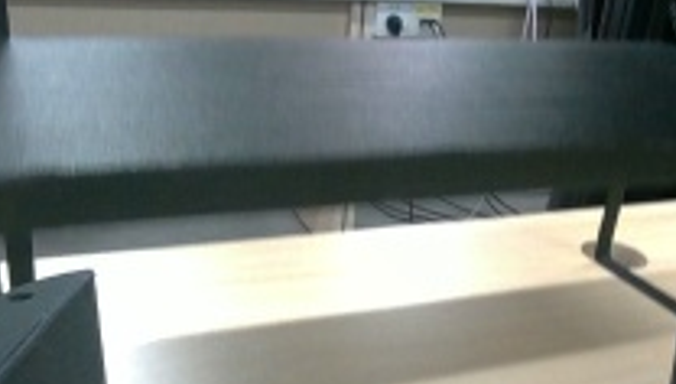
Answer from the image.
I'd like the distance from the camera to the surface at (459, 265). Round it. 39 cm
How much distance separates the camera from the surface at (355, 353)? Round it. 30 cm
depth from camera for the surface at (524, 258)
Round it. 41 cm
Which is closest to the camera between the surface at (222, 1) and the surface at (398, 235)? the surface at (398, 235)
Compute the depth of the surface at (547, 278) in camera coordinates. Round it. 39 cm
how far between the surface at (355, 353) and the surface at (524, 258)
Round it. 15 cm
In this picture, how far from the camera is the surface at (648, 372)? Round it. 31 cm
